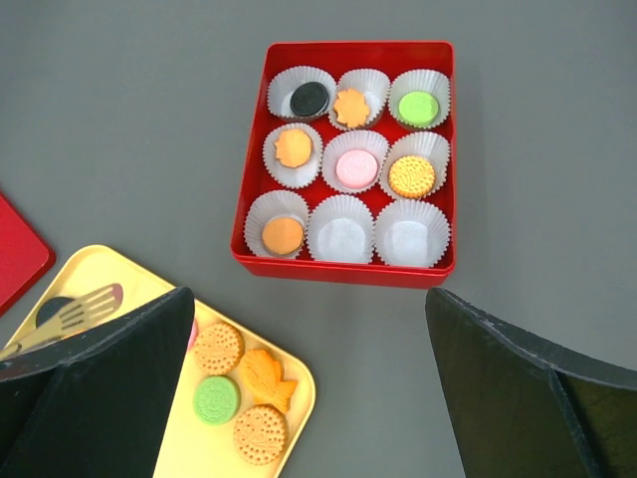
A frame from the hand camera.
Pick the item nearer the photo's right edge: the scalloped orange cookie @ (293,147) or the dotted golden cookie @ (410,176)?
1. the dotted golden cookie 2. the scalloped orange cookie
1
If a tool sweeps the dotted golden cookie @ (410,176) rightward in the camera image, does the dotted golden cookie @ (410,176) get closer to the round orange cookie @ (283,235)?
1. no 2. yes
1
